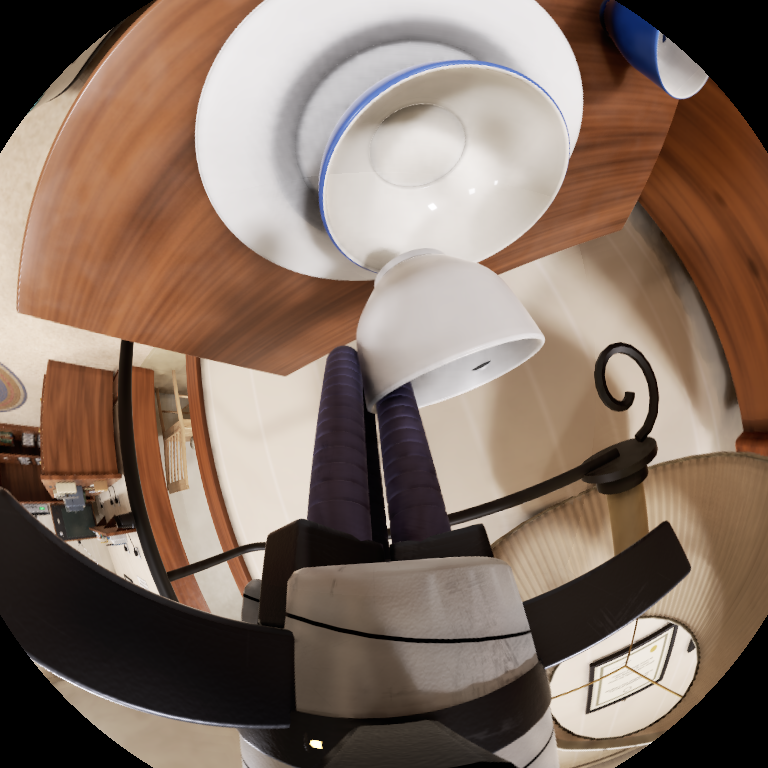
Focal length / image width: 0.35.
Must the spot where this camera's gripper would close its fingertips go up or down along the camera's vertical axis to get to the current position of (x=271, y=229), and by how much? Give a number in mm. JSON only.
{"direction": "up", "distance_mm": 99}

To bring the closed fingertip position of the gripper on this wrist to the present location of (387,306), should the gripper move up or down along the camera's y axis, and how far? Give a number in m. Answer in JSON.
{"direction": "up", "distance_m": 0.021}

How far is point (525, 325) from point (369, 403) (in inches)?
2.63

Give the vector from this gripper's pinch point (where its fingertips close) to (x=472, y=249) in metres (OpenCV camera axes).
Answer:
(0.078, -0.094, 0.039)

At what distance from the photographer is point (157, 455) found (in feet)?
4.238

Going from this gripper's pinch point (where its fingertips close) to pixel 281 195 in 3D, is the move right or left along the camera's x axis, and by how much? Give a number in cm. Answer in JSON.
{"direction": "left", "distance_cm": 5.4}

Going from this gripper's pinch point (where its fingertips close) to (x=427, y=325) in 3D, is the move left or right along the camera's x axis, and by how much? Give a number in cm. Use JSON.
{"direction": "right", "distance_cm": 2.5}

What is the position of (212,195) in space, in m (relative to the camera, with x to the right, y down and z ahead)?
(-0.099, -0.108, 0.106)

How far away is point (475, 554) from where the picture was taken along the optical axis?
2.05 inches

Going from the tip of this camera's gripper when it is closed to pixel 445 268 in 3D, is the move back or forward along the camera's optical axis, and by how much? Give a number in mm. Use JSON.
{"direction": "back", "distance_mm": 47}

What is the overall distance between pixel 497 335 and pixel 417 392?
83 millimetres

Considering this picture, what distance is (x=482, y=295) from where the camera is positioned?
87 millimetres

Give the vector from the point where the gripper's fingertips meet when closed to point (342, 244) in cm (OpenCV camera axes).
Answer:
(-1.2, -6.8, -0.9)

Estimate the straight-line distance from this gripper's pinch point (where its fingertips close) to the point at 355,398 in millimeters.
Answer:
45

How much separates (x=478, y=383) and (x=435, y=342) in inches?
3.29

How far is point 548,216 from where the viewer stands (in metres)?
0.239

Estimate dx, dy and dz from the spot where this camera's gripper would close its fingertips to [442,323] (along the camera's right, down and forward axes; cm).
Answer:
(3.0, -1.2, -5.6)

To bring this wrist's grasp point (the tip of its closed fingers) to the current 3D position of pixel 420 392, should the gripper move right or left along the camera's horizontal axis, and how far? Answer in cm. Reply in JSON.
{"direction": "right", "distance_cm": 3.3}

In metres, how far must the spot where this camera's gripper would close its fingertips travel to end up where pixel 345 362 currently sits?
0.029

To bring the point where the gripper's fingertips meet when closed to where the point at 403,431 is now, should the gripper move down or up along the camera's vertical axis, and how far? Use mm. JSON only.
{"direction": "down", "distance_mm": 23}
